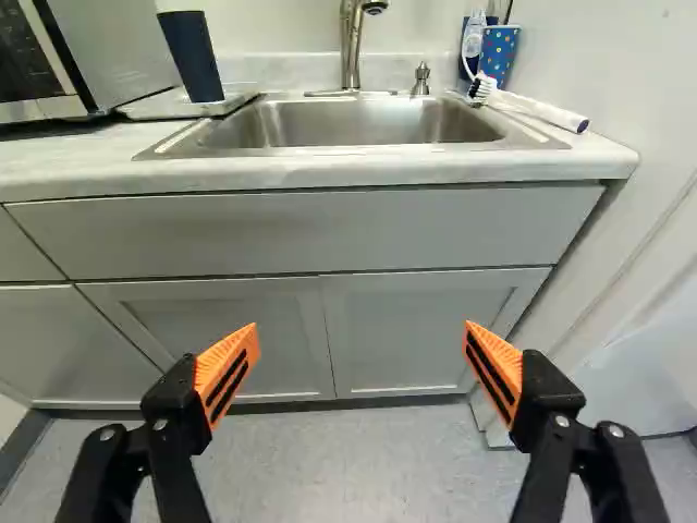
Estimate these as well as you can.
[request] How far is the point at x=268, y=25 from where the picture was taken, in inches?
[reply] 27.4 in
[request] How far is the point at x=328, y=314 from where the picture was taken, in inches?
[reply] 22.6 in
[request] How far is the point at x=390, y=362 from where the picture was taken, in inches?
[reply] 29.4 in
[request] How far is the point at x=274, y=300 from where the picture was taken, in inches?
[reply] 21.0 in
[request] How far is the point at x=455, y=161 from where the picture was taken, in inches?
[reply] 14.0 in
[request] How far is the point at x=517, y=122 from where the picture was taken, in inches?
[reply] 18.8 in
